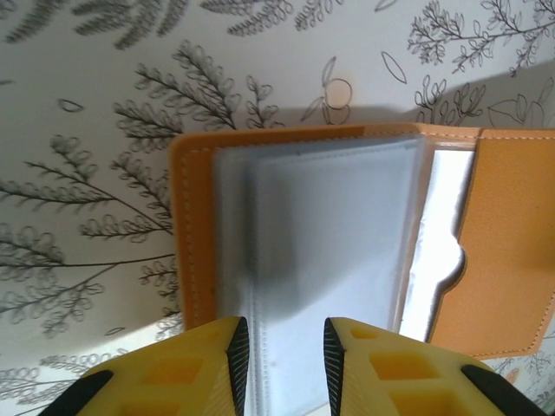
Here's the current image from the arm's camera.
Depth of the spot at (x=42, y=74) from the viewer (inches)? Roughly is fine. Number only.
3

Say how far the spot at (x=214, y=329) is from the spot at (x=42, y=74). (in inches) Roughly is fine. Number only.
3

Estimate the distance between the camera and the spot at (x=214, y=329). (in inches) Roughly is fine. Number only.
3

depth from camera for the spot at (x=332, y=238)
(in inches) Roughly is fine. Number only.
4

